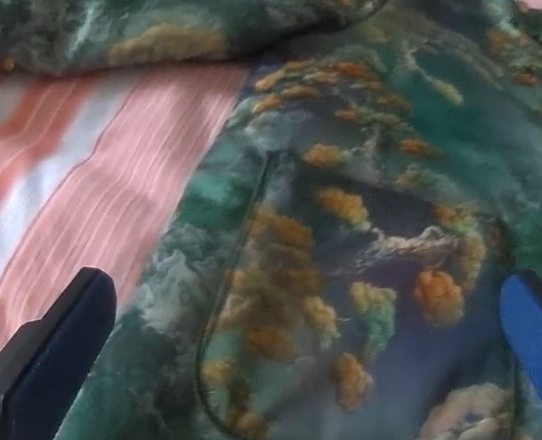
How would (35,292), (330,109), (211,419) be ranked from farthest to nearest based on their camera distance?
(330,109) > (35,292) > (211,419)

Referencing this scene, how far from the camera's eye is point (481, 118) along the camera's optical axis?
294 millimetres

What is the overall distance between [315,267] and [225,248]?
40 mm

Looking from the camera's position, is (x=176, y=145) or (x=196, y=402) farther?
(x=176, y=145)

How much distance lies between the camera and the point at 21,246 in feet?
0.725

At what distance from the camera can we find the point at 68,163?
0.261 meters

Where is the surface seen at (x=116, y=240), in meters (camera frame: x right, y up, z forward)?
(-0.080, -0.012, 0.232)

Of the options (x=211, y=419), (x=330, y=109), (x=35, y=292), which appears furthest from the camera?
(x=330, y=109)

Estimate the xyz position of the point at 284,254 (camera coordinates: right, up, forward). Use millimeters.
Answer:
(6, -15, 205)

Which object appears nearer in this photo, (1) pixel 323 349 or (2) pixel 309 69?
(1) pixel 323 349

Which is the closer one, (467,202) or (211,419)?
(211,419)

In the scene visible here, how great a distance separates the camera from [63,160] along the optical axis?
0.262 meters

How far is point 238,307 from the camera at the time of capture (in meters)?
0.188

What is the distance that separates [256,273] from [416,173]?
0.110 meters

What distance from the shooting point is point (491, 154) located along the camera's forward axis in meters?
0.269

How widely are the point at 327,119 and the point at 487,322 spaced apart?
0.472 ft

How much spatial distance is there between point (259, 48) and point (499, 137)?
0.603 ft

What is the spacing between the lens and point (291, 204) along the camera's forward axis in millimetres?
219

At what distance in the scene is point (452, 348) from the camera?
18.7cm

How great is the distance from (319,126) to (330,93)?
0.039 meters

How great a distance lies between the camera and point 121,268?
0.730ft

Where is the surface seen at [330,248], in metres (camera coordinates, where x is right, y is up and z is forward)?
(0.027, -0.013, 0.210)

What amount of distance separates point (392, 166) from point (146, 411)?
17.5 centimetres
